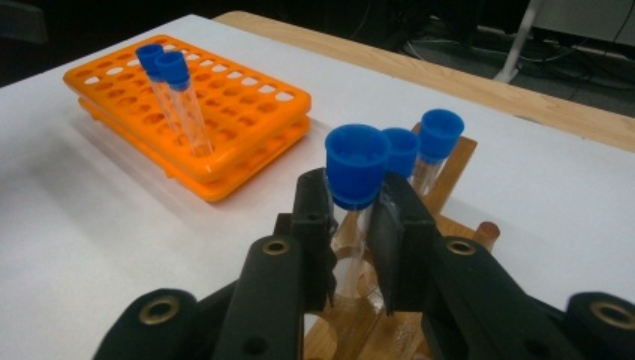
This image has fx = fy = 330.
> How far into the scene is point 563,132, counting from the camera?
30.8 centimetres.
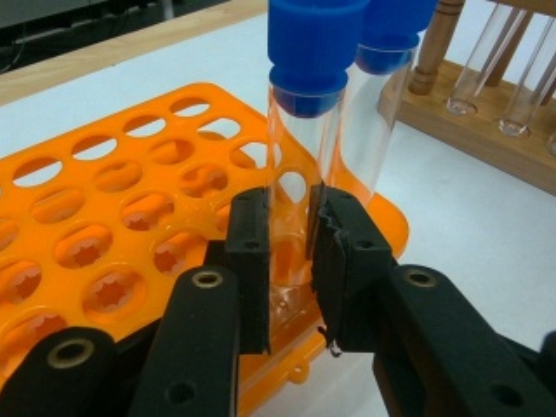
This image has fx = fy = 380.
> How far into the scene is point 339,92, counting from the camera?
6.3 centimetres.
